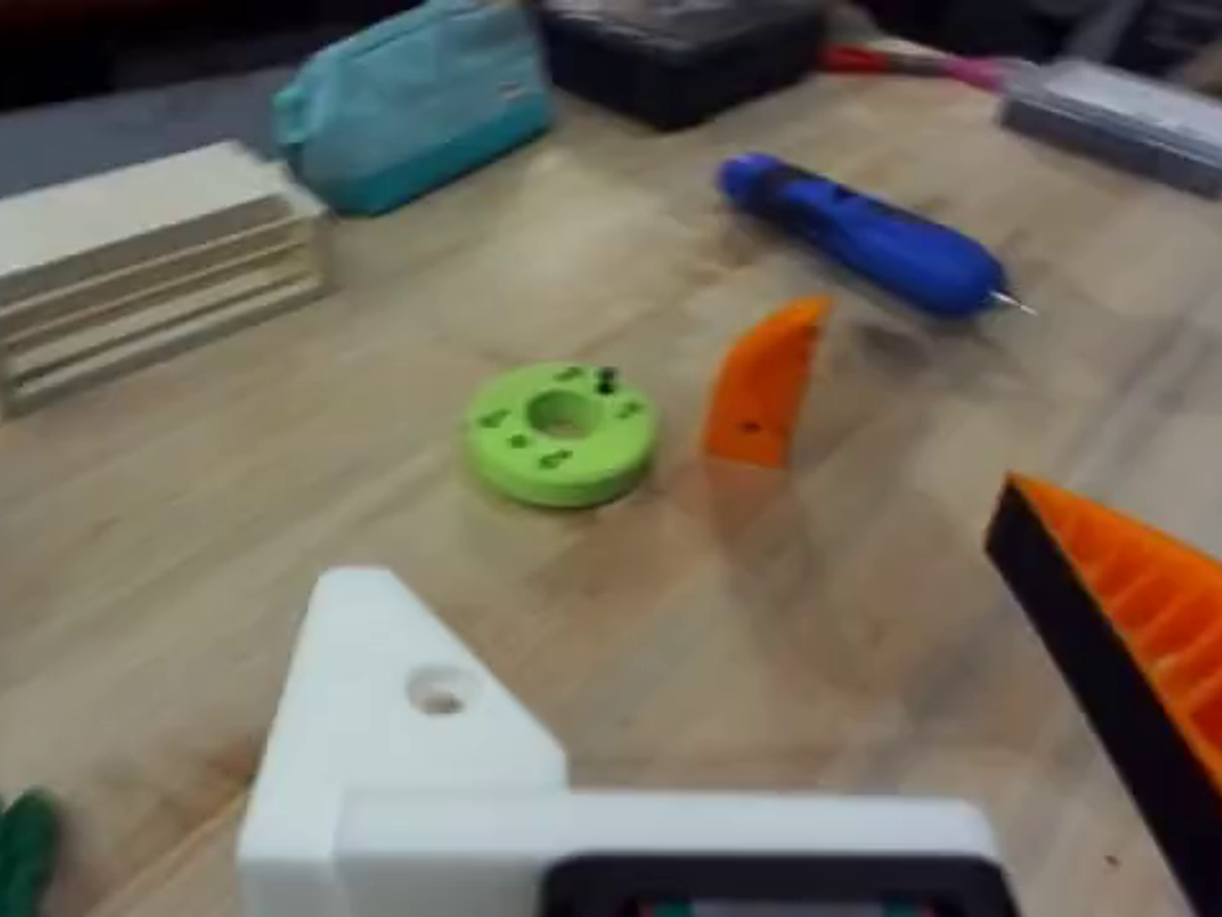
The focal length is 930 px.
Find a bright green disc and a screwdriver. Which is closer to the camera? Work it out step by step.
Bright green disc: at (558, 421), depth ≈ 45.7 cm
Screwdriver: at (910, 253), depth ≈ 54.4 cm
Depths: 45.7 < 54.4
Closer: bright green disc
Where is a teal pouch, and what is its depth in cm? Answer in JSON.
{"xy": [416, 100], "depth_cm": 61.4}
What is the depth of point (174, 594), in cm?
37.0
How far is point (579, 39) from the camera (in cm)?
75.3
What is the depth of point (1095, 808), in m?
0.32
